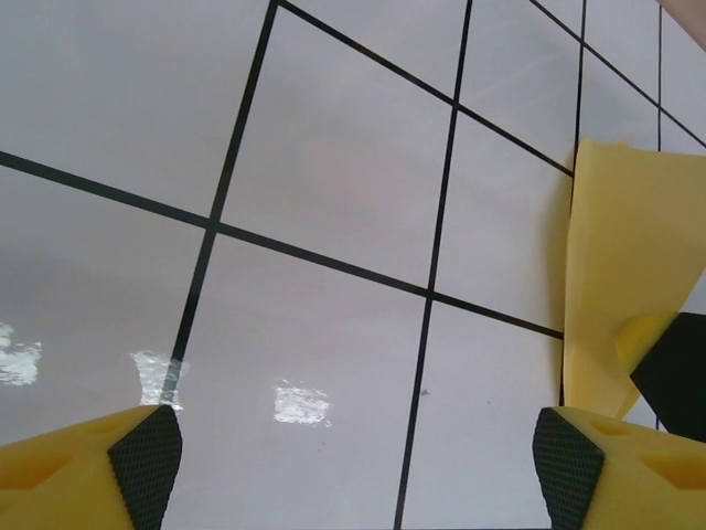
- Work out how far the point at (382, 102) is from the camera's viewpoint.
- 19.8 cm
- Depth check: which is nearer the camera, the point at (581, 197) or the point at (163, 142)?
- the point at (163, 142)
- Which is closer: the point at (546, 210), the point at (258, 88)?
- the point at (258, 88)
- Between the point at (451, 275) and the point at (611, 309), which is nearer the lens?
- the point at (451, 275)
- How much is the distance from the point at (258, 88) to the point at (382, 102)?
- 5.9 cm
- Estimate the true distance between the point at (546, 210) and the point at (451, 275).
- 8.6 cm
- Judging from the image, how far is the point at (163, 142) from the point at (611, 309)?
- 23.6 cm
